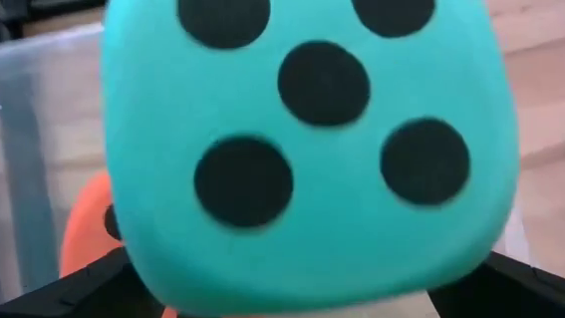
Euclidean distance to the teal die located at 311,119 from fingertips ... 0.062 m
